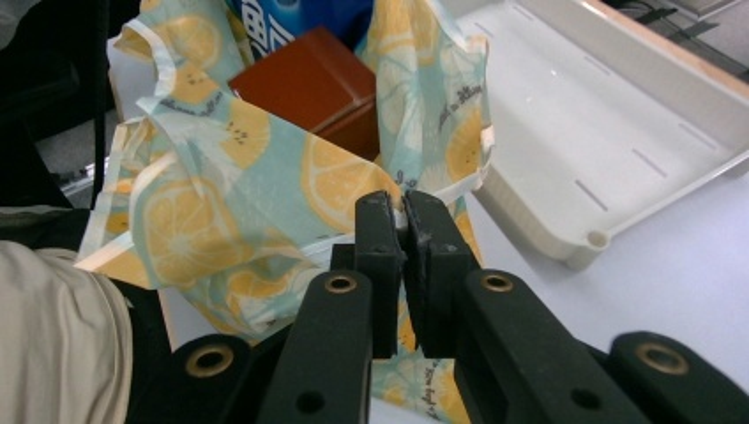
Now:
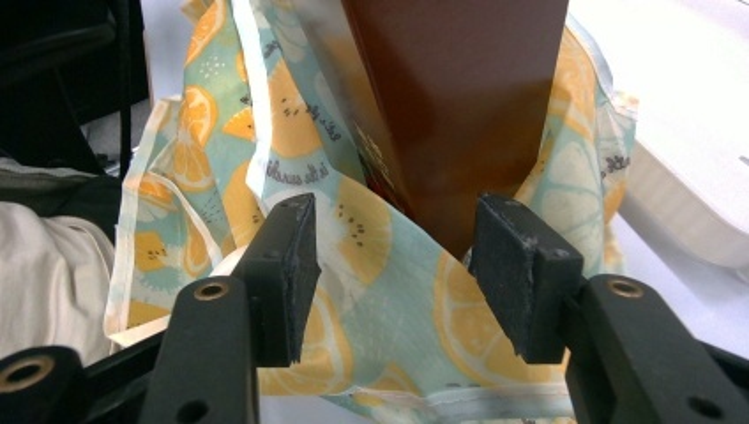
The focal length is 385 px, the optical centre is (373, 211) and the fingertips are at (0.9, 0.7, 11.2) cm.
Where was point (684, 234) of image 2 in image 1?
[533, 237]
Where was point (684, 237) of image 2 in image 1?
[534, 239]
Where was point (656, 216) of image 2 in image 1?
[517, 225]
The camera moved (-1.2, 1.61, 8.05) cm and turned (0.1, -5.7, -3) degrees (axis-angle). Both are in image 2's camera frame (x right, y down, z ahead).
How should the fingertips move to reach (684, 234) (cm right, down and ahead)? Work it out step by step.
Match in image 1: (533, 237)
Lens distortion: small
Without the rotation = (533, 237) rotated by (-0.1, 5.7, 3) degrees = (578, 249)
Shift in x = 578 − 684 = -106 px
Pixels from centre = 578 − 373 = 205 px
Depth = (focal length × move right − pixels from centre × move ahead) / shift = (385 × (-1.2) − 205 × 8.05) / (-106) = (-462 − 1650.25) / (-106) = -2112.25 / (-106) = 19.9 cm
Right of the camera ≈ 16.3 cm
Down from the camera ≈ 1.2 cm
Offset = (right, down, depth) − fingertips = (16.3, 1.2, 19.9) − (0.9, 0.7, 11.2) = (15.4, 0.5, 8.7) cm
Between the fingers? no
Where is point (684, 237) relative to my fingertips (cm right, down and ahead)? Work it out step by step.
Match in image 1: (534, 239)
Lens distortion: small
Without the rotation = (534, 239) rotated by (-0.1, 5.7, 3) degrees = (579, 251)
Shift in x = 579 − 684 = -105 px
Pixels from centre = 579 − 373 = 206 px
Depth = (focal length × move right − pixels from centre × move ahead) / shift = (385 × (-1.2) − 206 × 8.05) / (-105) = (-462 − 1658.3) / (-105) = -2120.3 / (-105) = 20.2 cm
Right of the camera ≈ 16.5 cm
Down from the camera ≈ 1.4 cm
Offset = (right, down, depth) − fingertips = (16.5, 1.4, 20.2) − (0.9, 0.7, 11.2) = (15.6, 0.7, 9.0) cm
Between the fingers? no
